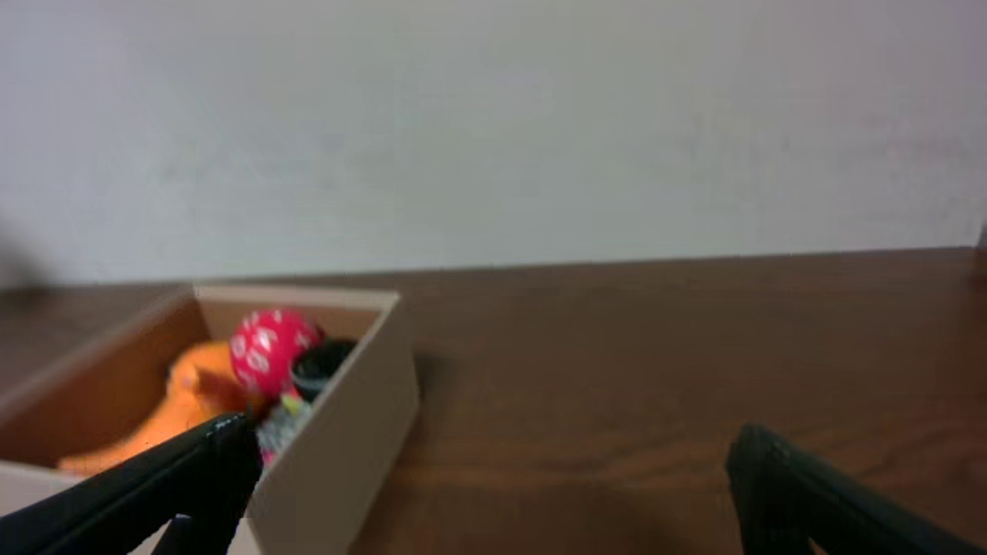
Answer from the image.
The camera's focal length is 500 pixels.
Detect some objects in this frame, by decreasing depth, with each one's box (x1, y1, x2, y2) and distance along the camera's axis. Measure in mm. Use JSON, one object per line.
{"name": "pink ball", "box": [230, 308, 322, 396], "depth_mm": 335}
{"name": "orange toy", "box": [59, 342, 265, 476], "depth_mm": 318}
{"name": "white cardboard box", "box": [0, 287, 418, 555], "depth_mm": 253}

